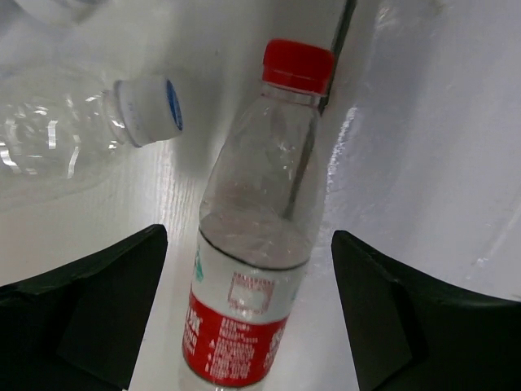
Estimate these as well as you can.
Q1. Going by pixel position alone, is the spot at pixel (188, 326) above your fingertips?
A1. No.

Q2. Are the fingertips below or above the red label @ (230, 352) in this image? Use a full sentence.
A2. The fingertips appear above the red label @ (230, 352) in the image.

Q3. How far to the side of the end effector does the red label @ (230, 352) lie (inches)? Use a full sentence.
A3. With respect to the gripper tips, the lateral displacement of the red label @ (230, 352) is 0.4 inches to the left.

